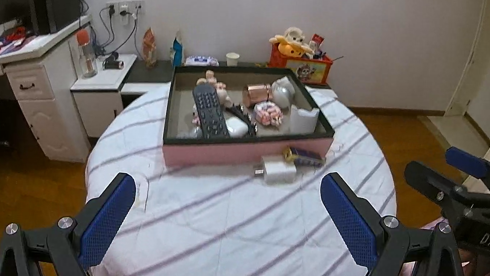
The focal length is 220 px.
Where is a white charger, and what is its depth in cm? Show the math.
Pixel: (276, 170)
Endpoints: (255, 170), (296, 168)
Span in the image = √((296 − 255)² + (170 − 168)²) = 41 px
True span ≈ 6.6 cm
Depth = focal length × true span / span in the image = 220 × 6.6 / 41 = 35.4 cm
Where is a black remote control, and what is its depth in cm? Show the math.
Pixel: (210, 112)
Endpoints: (198, 114), (221, 109)
Span in the image = √((221 − 198)² + (114 − 109)²) = 24 px
True span ≈ 4.4 cm
Depth = focal length × true span / span in the image = 220 × 4.4 / 24 = 40.3 cm
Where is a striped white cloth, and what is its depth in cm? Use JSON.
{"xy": [216, 252], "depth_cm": 23.6}
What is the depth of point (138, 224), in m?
0.253
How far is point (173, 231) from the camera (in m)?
0.253
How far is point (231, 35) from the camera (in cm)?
129.9
